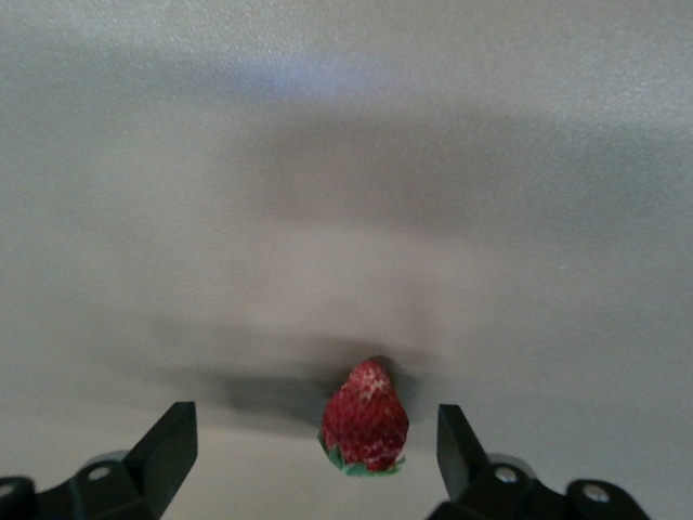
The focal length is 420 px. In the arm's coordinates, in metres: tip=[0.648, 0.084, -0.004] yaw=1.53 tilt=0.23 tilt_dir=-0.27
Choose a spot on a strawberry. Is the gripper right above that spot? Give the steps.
Strawberry: pixel (362, 438)
Spot straight below the gripper: (321, 414)
Offset right in the picture ≈ 0.015 m
Offset up in the picture ≈ 0.014 m (measured in the arm's xy plane; from this camera angle, the point appears below the landing spot)
Picture right, in the arm's axes = (cos(yaw), sin(yaw)) = (cos(1.53), sin(1.53)) = (0.041, 0.999)
Picture up, in the arm's axes = (-sin(yaw), cos(yaw)) = (-0.999, 0.041)
Move = offset right * picture right + offset up * picture up = 0.015 * (0.041, 0.999) + 0.014 * (-0.999, 0.041) = (-0.013, 0.016) m
New position = tip + move = (0.648, 0.084) + (-0.013, 0.016) = (0.635, 0.100) m
Distance to move = sqrt((-0.013)^2 + 0.016^2) = 0.021 m
Lined up (within 0.02 m)? 0.021 >= 0.02, so no
